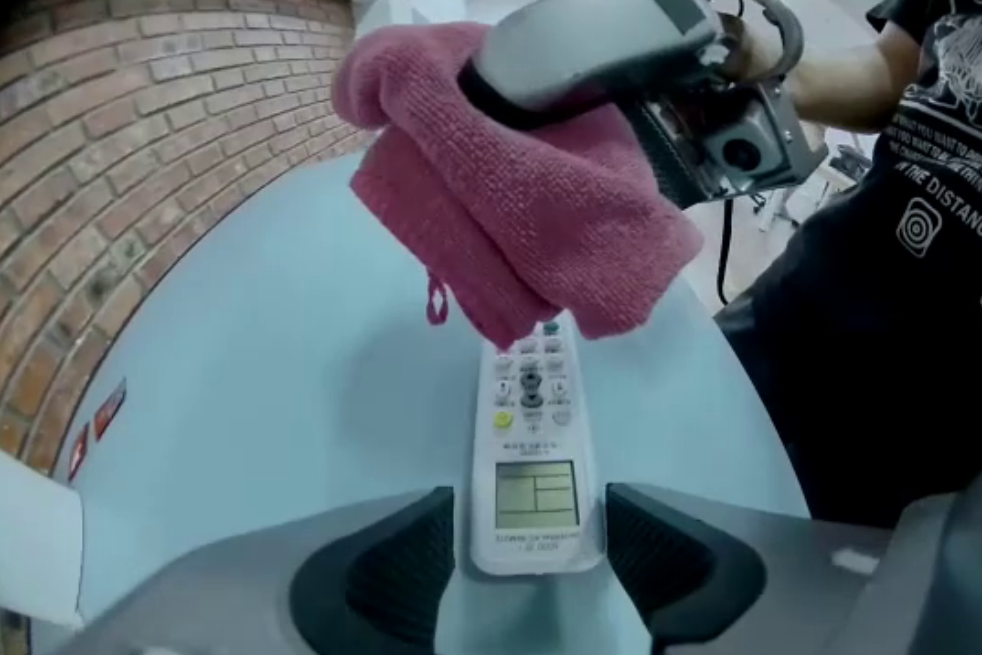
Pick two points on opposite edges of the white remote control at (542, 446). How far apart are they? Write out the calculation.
Physical span: about 5.0 cm
Opposite edges: (472, 446), (591, 446)
Span in pixels = 591 - 472 = 119 px
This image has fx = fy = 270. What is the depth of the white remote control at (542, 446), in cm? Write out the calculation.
Depth = focal length * physical span / span in pixels = 270 * 5.0 / 119 = 11.3 cm
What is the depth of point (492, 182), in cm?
6.3
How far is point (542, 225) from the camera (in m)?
0.07
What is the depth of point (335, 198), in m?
0.35
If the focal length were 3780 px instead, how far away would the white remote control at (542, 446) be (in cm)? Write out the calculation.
Depth = focal length * physical span / span in pixels = 3780 * 5.0 / 119 = 158.8 cm
